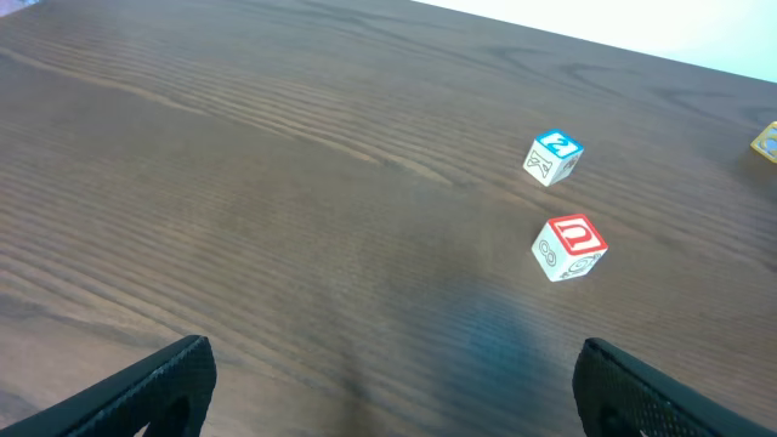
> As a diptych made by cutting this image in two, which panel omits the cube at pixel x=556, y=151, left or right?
left
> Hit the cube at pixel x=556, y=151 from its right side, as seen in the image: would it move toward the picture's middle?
yes
